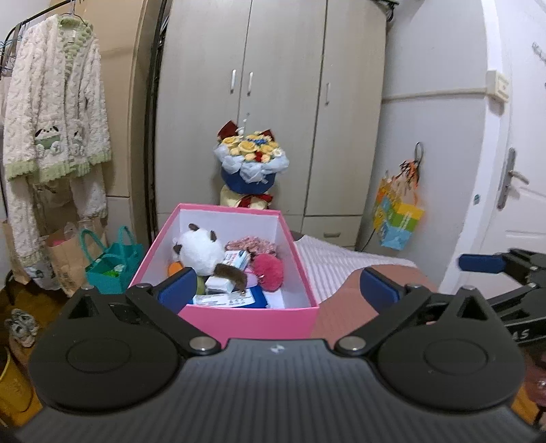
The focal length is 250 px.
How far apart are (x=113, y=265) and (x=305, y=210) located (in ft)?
3.028

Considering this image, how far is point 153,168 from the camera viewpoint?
40.34 inches

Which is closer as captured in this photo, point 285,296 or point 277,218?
point 285,296

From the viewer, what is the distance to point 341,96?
1061mm

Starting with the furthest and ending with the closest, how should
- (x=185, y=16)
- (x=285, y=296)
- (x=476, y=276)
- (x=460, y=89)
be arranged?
(x=185, y=16) → (x=476, y=276) → (x=460, y=89) → (x=285, y=296)

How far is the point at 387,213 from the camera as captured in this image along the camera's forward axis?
0.925 meters

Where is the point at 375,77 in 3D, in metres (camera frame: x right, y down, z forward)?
(0.491, -0.650, 1.058)

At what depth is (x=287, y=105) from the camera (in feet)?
3.367

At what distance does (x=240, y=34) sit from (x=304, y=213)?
873mm

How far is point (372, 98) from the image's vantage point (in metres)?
1.096

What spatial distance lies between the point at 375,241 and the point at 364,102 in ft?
2.286

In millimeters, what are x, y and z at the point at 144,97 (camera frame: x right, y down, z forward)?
(-655, -561, 1068)

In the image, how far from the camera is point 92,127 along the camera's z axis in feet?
2.682

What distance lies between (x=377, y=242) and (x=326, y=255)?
29.87 inches

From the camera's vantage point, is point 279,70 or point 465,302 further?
point 279,70

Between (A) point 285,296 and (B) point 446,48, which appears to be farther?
(B) point 446,48

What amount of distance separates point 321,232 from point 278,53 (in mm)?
888

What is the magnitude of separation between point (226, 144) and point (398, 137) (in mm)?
772

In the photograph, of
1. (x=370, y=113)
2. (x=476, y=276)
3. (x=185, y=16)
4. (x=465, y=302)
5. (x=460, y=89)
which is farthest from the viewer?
(x=370, y=113)

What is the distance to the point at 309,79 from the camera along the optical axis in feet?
3.300

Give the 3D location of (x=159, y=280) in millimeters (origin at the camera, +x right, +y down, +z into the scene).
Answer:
(-169, 104, 335)

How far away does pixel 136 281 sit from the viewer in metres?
0.244

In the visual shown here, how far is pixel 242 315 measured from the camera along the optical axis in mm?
230
